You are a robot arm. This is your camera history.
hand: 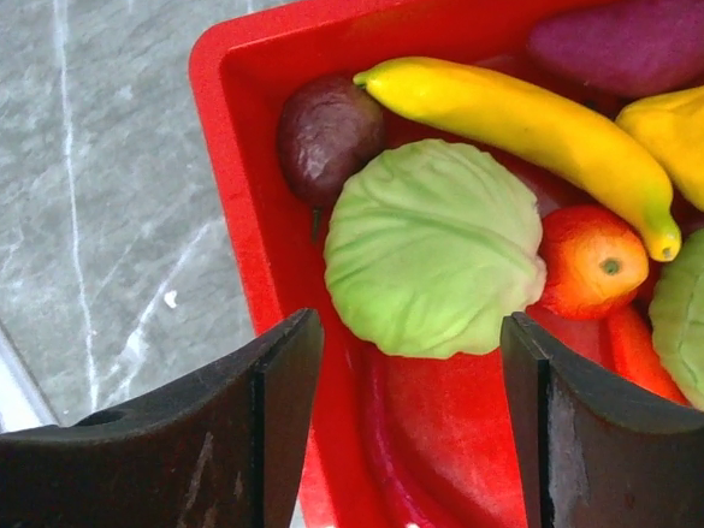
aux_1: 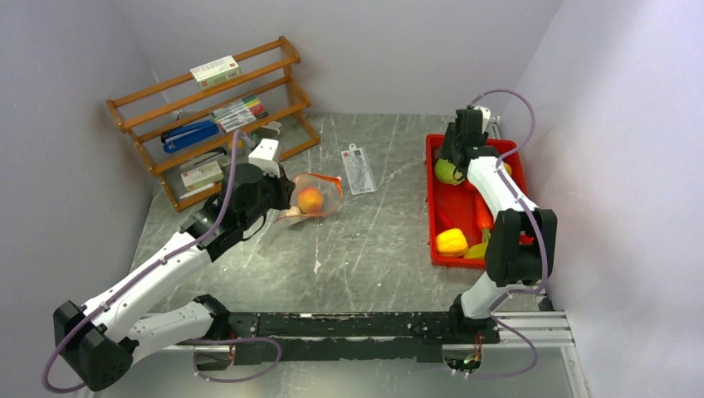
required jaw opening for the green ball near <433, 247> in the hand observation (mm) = 91
